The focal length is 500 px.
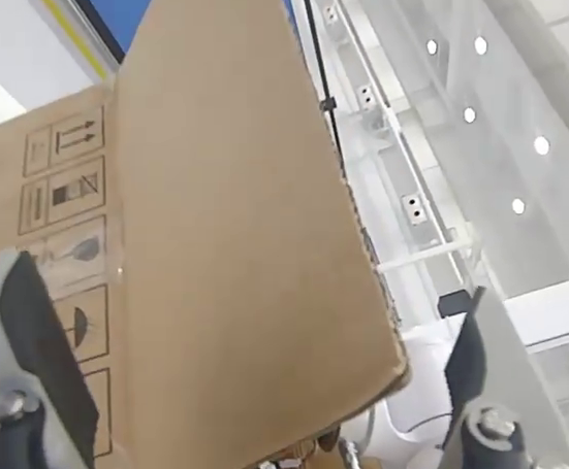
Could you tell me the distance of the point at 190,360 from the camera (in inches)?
6.31

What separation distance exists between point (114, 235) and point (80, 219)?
0.024 m

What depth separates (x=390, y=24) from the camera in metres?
8.631

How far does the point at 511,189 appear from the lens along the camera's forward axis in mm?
7737

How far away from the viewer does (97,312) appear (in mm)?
196

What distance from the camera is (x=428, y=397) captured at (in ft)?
1.232

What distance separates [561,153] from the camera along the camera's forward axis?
7.095m

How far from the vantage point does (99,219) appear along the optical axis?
0.223 metres

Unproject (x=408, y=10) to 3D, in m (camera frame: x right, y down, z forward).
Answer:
(2.074, -3.769, 8.700)

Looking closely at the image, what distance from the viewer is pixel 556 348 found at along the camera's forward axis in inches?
288.40

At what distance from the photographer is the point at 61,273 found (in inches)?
8.34

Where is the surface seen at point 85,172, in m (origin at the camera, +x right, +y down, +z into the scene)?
(-0.098, -0.031, 0.242)

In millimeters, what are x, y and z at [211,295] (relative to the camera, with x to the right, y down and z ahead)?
(-24, 20, 162)
